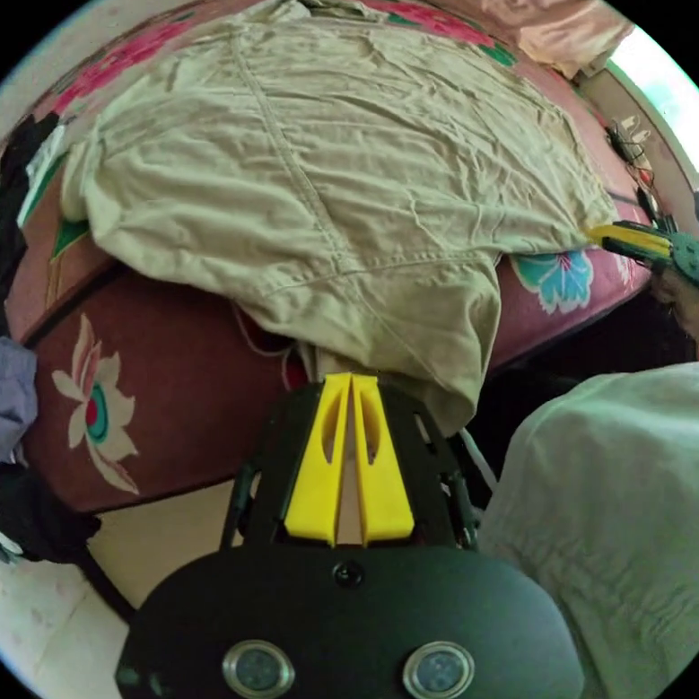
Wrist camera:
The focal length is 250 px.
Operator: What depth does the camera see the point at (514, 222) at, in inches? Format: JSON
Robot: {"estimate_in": 8.0}
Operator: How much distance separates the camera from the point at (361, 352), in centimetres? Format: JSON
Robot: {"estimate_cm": 17.0}
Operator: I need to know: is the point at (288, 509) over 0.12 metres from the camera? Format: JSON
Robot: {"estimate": false}
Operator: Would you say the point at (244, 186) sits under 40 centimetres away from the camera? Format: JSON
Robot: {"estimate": true}
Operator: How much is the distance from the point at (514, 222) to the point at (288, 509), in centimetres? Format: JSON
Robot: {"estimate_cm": 28.8}
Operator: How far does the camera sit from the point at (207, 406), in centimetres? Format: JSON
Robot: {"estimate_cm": 17.6}
